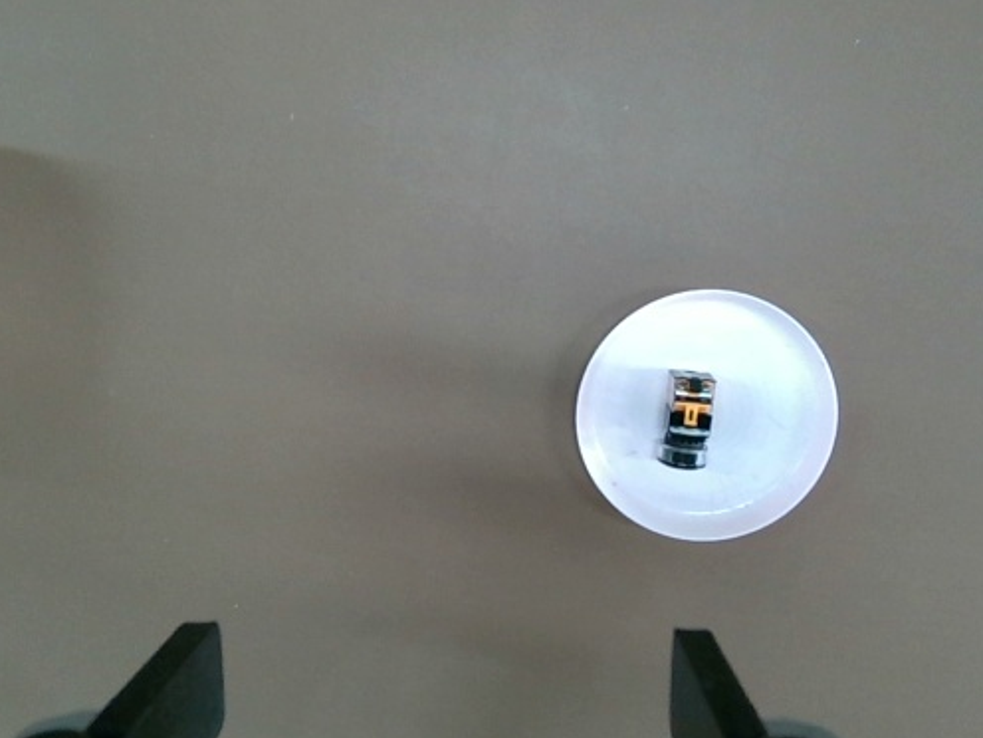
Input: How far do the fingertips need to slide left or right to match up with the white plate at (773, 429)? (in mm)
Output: Right: 212 millimetres
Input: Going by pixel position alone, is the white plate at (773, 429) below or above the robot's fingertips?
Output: Above
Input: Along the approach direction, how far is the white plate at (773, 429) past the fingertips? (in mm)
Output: 394 millimetres
